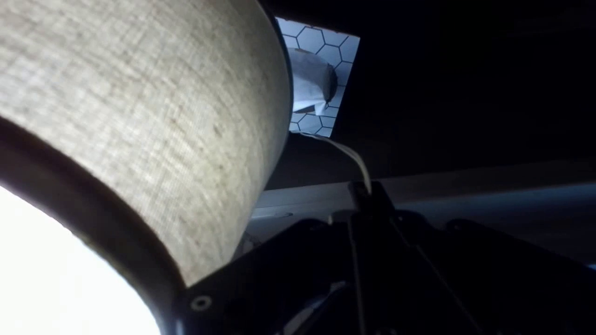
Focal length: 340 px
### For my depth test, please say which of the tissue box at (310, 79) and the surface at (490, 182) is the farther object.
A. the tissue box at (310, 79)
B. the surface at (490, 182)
B. the surface at (490, 182)

